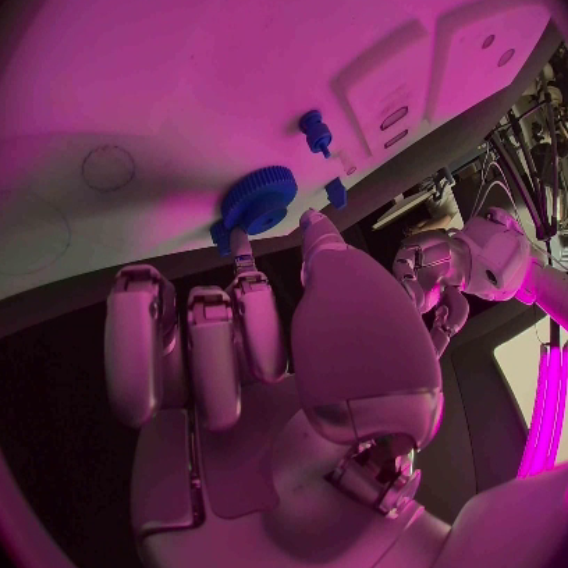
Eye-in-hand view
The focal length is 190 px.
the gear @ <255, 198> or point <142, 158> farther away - The gear @ <255, 198>.
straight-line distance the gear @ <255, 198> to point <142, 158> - 2.9 inches.
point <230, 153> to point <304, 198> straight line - 4.8 inches.
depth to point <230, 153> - 3.5 inches.
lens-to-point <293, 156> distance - 4.6 inches.
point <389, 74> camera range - 2.4 inches.
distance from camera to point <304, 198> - 7.7 inches.
